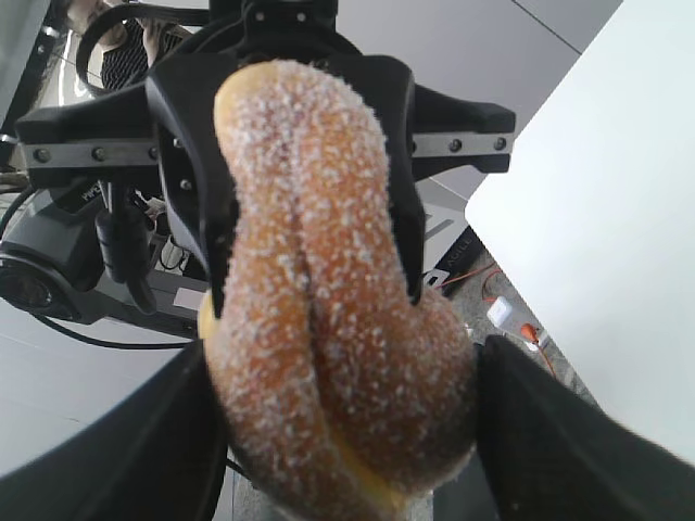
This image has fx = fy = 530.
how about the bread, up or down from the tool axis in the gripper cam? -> up
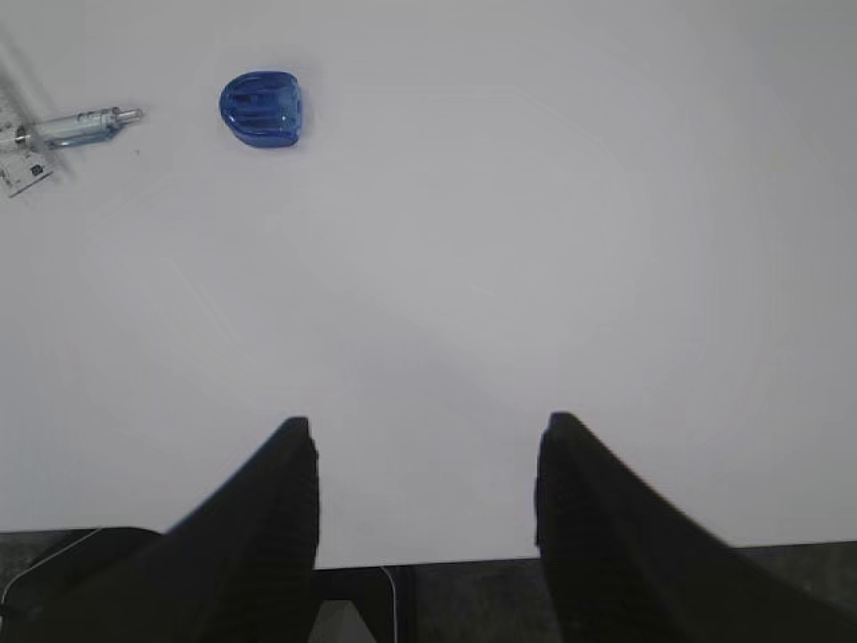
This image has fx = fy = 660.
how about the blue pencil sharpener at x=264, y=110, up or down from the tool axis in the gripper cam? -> up
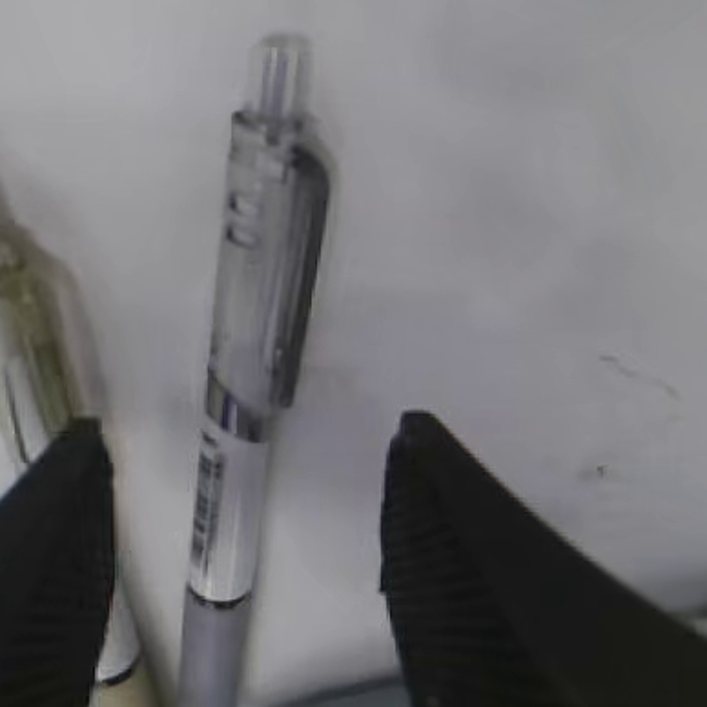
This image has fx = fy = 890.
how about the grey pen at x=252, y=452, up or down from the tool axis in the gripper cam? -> down
